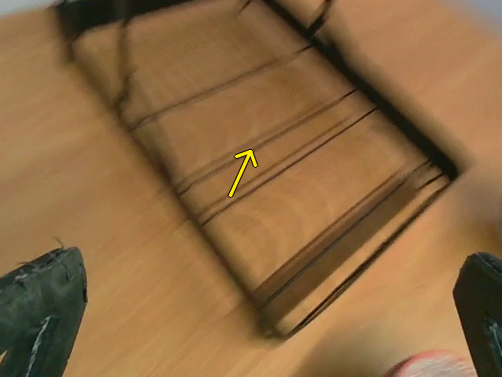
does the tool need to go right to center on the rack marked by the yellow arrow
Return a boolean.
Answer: False
